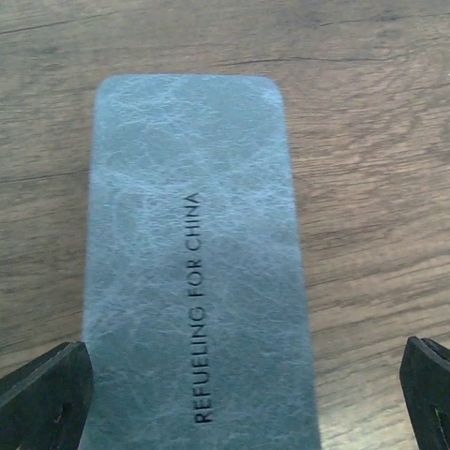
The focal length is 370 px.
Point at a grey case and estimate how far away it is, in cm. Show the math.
Pixel: (196, 333)
Opposite edges: (86, 262), (300, 262)
Size in the image = 300 - 86 = 214 px
Actual size ≈ 6.4 cm
Distance = focal length · actual size / size in the image = 370 · 6.4 / 214 = 11.1 cm
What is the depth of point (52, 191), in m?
0.147
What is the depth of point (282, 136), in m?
0.126
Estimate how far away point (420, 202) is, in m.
0.163
